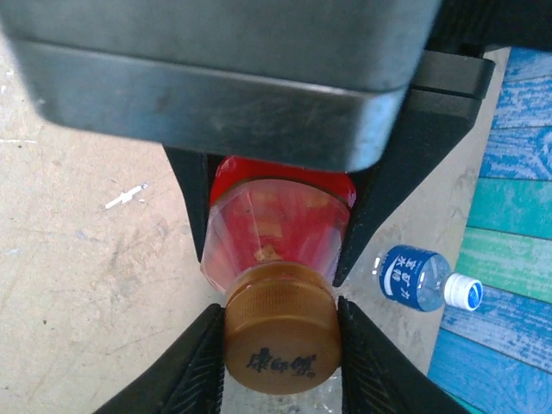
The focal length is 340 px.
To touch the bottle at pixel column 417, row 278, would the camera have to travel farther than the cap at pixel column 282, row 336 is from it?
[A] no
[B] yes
[B]

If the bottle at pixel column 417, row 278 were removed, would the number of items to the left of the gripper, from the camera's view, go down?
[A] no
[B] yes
[A]

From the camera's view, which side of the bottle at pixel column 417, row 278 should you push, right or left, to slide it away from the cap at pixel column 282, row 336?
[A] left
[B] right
[A]

